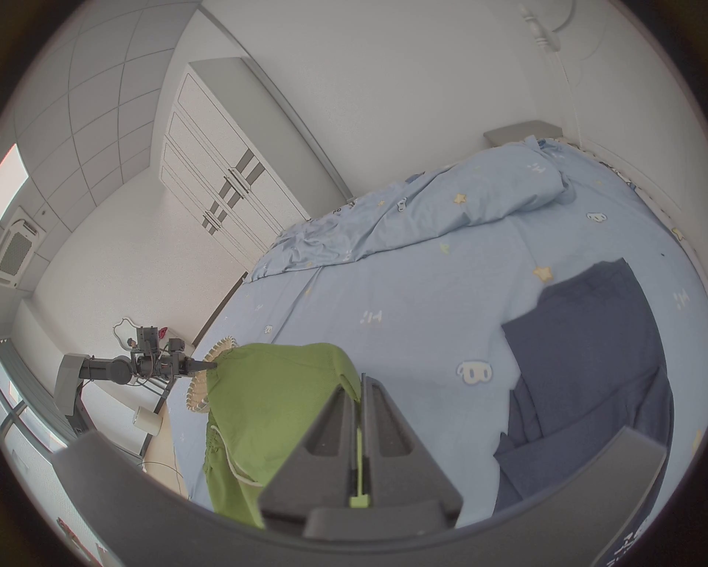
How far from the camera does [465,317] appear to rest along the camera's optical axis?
27.9 cm

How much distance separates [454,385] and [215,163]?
186.7 centimetres

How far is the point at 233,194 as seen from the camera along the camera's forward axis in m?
1.34

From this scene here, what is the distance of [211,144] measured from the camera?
39.45 inches

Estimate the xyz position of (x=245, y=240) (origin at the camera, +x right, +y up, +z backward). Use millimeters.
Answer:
(-1125, 448, -1805)

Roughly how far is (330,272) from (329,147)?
126.6cm

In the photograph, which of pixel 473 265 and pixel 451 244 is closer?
pixel 473 265

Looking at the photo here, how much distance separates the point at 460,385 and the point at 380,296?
0.821ft

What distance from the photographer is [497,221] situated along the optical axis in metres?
0.37

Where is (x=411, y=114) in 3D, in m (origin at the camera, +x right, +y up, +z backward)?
(0.382, 1.101, -0.963)

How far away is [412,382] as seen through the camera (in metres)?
0.26

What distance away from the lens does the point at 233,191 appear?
4.316ft

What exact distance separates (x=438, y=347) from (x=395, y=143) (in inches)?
55.50

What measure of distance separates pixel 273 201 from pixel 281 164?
0.920 ft

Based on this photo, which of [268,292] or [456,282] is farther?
[268,292]

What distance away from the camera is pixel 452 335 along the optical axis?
0.899 feet

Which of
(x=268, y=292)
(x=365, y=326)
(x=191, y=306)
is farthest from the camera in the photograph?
(x=191, y=306)

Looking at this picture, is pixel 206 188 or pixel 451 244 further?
pixel 206 188

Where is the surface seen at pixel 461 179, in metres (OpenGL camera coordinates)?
(0.302, 0.290, -0.445)

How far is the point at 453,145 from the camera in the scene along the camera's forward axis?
1.00 meters

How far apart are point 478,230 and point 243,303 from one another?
3.579 ft

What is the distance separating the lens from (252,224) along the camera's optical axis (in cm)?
156.8

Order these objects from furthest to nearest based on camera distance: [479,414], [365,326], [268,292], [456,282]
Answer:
[268,292] > [365,326] > [456,282] > [479,414]
